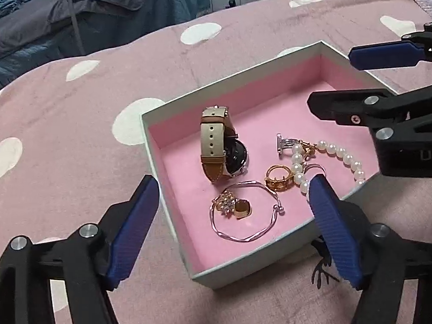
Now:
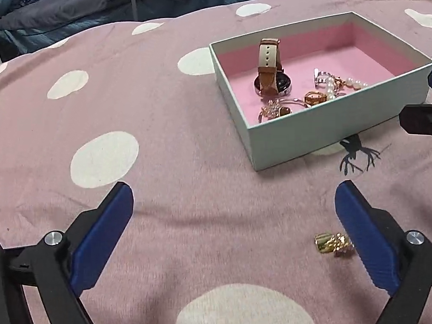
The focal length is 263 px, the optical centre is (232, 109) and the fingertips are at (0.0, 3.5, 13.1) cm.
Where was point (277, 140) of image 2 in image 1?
[229, 274]
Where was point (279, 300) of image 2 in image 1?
out of view
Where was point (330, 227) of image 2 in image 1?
out of view
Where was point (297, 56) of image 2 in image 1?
[254, 107]
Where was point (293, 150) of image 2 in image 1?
[253, 268]
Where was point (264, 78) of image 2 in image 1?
[210, 169]
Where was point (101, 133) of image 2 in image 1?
[39, 237]
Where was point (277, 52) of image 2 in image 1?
[225, 128]
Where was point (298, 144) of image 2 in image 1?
[259, 264]
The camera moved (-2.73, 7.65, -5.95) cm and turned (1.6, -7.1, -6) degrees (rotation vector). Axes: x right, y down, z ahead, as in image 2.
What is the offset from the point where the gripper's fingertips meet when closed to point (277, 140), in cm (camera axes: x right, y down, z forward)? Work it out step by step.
In image 1: (229, 274)
Lens distortion: too large to triangulate
Depth by eye ≈ 18.7 cm
Right of the camera = (x - centre x) * depth / focal length = (277 - 232) * 18.7 / 263 = 3.2 cm
Down from the camera = (y - centre y) * depth / focal length = (140 - 109) * 18.7 / 263 = 2.2 cm
From the fingertips = (right, down, depth) - fingertips = (3.2, 2.2, 18.7) - (0.0, 3.5, 13.1) = (3.2, -1.3, 5.6) cm
If I closed now, would that point be between the fingertips? no
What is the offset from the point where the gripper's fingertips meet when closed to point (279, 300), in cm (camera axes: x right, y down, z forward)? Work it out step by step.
In image 1: out of view, so can't triangulate
Depth by eye ≈ 11.1 cm
Right of the camera ≈ 2.5 cm
Down from the camera ≈ 10.2 cm
From the fingertips = (right, down, depth) - fingertips = (2.5, 10.2, 11.1) - (0.0, 3.5, 13.1) = (2.5, 6.7, -2.0) cm
If I closed now, would that point be between the fingertips? no
